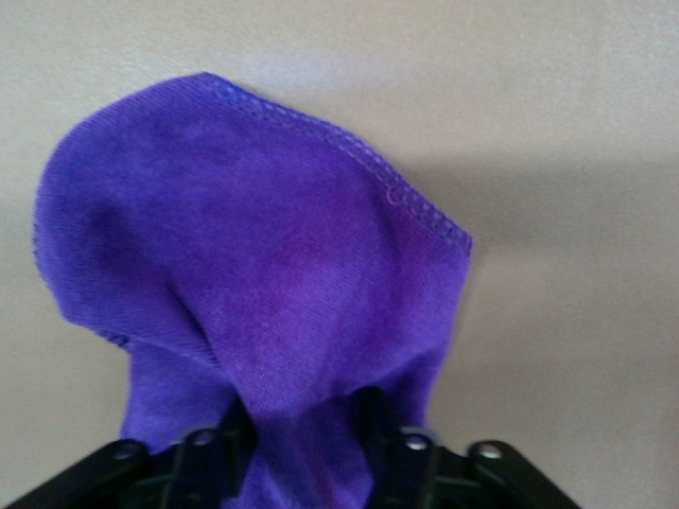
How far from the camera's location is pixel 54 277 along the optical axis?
12.0cm

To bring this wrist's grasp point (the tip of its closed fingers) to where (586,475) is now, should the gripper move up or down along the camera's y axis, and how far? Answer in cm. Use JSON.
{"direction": "down", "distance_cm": 2.7}

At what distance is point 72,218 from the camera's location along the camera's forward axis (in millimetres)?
119

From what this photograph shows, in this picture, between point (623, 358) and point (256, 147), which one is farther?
point (623, 358)

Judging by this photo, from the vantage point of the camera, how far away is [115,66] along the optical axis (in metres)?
0.130

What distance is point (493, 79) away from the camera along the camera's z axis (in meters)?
0.126

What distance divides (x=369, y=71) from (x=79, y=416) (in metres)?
0.171

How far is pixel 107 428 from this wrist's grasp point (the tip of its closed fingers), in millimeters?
85

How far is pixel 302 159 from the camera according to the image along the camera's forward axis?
0.411 feet

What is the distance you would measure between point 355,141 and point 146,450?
10.8 cm

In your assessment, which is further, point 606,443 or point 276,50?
point 606,443

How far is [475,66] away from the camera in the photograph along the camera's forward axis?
0.125 meters

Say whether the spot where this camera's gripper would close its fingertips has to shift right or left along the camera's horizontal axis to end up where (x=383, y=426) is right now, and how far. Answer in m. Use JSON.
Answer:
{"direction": "right", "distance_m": 0.023}

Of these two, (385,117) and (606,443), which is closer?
(385,117)

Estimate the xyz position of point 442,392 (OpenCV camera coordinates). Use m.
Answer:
(0.038, 0.051, 0.154)

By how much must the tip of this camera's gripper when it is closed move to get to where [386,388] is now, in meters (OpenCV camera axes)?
(0.026, -0.015, -0.026)

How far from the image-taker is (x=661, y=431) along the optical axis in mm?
154

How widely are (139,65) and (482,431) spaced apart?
0.177 metres

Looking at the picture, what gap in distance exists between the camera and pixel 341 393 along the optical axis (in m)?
0.133

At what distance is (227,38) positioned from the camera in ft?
0.415

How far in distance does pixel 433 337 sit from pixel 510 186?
0.056 metres

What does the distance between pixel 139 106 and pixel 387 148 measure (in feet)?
0.252

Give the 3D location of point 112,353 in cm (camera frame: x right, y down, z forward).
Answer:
(-8.8, 3.7, 15.6)

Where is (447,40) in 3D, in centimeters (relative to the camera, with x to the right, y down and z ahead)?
(3.2, -6.5, 12.4)

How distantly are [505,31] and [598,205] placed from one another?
0.063 m
